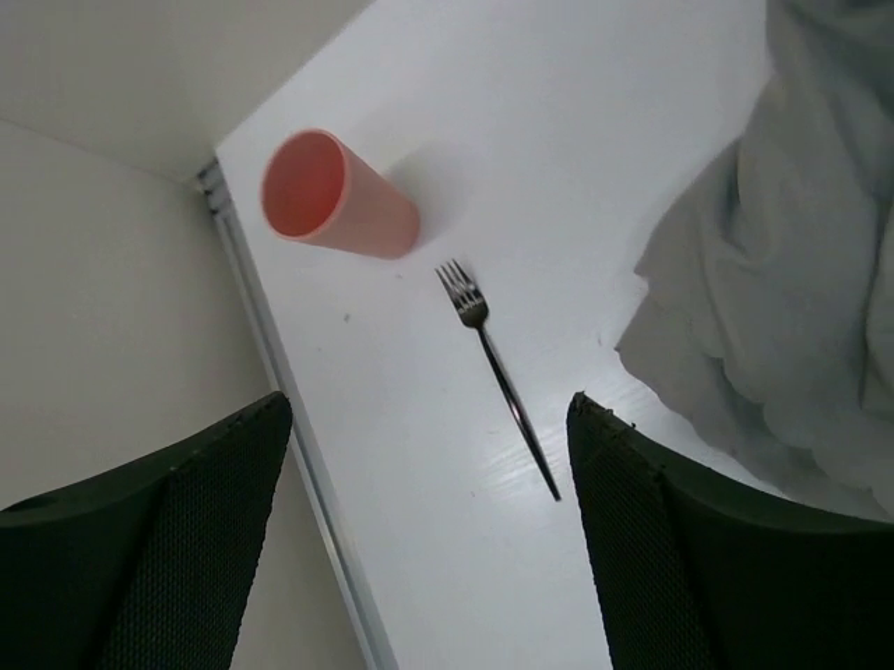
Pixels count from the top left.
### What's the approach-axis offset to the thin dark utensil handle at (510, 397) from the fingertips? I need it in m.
0.170 meters

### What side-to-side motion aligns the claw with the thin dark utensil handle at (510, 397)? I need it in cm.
5.7 centimeters right

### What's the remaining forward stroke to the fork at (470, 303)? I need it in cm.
24.5 centimeters

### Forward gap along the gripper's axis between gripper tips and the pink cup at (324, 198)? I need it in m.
0.315 meters

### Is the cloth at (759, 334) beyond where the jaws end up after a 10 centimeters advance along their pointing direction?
Yes

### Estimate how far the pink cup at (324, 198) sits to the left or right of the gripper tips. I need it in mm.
103 millimeters left

